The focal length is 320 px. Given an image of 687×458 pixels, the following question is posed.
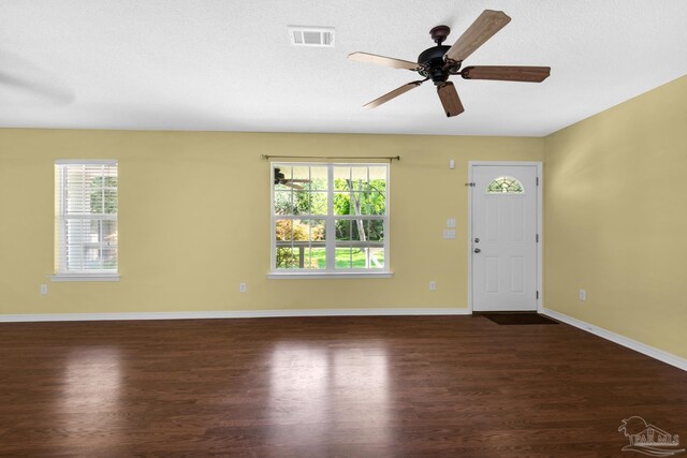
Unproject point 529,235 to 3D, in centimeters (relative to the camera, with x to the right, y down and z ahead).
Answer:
(252, 9, 431)

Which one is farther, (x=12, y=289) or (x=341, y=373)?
(x=12, y=289)

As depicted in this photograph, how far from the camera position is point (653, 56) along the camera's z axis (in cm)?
229

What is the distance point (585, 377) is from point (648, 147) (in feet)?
7.08

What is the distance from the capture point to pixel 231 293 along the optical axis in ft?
13.5

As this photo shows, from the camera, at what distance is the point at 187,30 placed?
2012 millimetres

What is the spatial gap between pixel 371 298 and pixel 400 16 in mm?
3194

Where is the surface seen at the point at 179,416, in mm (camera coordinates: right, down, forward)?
(-1020, 1170, 1982)

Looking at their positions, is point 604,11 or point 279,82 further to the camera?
point 279,82

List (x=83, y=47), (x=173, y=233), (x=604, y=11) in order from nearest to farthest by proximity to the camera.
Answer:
(x=604, y=11) < (x=83, y=47) < (x=173, y=233)

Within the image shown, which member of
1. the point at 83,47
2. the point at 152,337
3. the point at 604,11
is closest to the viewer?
the point at 604,11

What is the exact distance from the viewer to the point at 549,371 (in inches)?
102

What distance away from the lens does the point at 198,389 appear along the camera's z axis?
2.30 metres

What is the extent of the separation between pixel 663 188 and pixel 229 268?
4571 mm

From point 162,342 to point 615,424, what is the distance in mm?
3718

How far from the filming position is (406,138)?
4.25 metres

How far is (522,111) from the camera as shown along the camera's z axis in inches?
133

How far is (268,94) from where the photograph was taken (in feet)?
9.74

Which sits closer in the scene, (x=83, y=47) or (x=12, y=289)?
(x=83, y=47)

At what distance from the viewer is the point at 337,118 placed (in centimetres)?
362

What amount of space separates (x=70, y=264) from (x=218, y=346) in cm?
252

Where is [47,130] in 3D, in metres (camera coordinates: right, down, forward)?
(-3.66, -1.22, 3.94)

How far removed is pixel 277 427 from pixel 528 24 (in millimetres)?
2870
